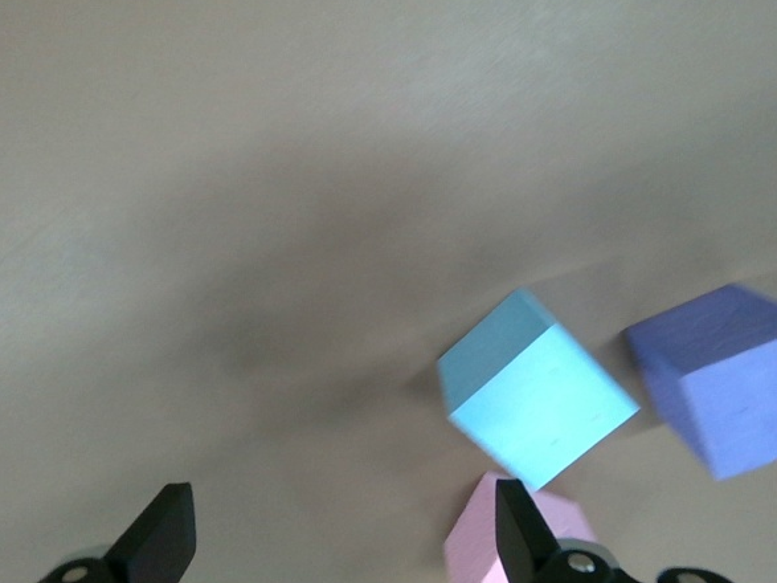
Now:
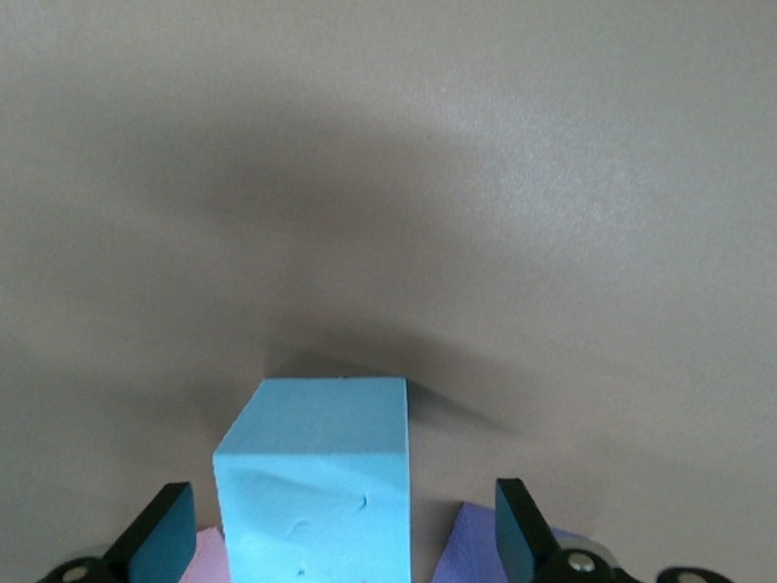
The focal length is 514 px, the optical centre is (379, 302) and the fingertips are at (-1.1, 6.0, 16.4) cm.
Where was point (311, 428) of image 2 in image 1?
[489, 358]
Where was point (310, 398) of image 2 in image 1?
[474, 345]
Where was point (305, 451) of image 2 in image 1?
[495, 372]
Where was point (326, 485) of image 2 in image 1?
[523, 379]
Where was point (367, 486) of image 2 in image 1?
[548, 361]
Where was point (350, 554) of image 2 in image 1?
[573, 407]
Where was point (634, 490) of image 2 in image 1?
[732, 227]
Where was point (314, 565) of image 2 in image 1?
[558, 430]
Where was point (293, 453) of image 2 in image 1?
[490, 379]
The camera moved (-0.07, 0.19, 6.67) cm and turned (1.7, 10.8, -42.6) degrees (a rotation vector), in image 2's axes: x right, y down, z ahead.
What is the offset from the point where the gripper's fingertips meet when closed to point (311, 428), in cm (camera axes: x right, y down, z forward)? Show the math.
In image 1: (489, 358)
Lens distortion: small
Corrected for the turn = (489, 358) rotated by (-1.7, -10.8, 42.6) degrees = (328, 396)
Parallax in y = 396 - 428 = -32 px
Pixels from centre = 396 - 302 = 94 px
Depth = (focal length * move down - pixels from centre * move ahead) / parallax = (514 * 0.19 - 94 * 6.67) / (-32) = (97.66 - 626.98) / (-32) = -529.32 / (-32) = 16.5 cm
Right of the camera = (x - centre x) * depth / focal length = (311 - 379) * 16.5 / 514 = -2.2 cm
Down from the camera = (y - centre y) * depth / focal length = (428 - 302) * 16.5 / 514 = 4.0 cm
From the fingertips = (right, down, depth) - fingertips = (-2.2, 4.0, 16.5) - (-1.1, 6.0, 16.4) = (-1.1, -2.0, 0.1) cm
Would the fingertips close on that exact spot? no
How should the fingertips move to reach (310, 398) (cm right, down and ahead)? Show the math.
In image 1: (474, 345)
Lens distortion: small
Corrected for the turn = (474, 345) rotated by (-1.7, -10.8, 42.6) degrees = (326, 377)
Parallax in y = 377 - 398 = -21 px
Pixels from centre = 377 - 302 = 75 px
Depth = (focal length * move down - pixels from centre * move ahead) / parallax = (514 * 0.19 - 75 * 6.67) / (-21) = (97.66 - 500.25) / (-21) = -402.59 / (-21) = 19.2 cm
Right of the camera = (x - centre x) * depth / focal length = (310 - 379) * 19.2 / 514 = -2.6 cm
Down from the camera = (y - centre y) * depth / focal length = (398 - 302) * 19.2 / 514 = 3.6 cm
From the fingertips = (right, down, depth) - fingertips = (-2.6, 3.6, 19.2) - (-1.1, 6.0, 16.4) = (-1.5, -2.4, 2.8) cm
Would the fingertips close on that exact spot? no
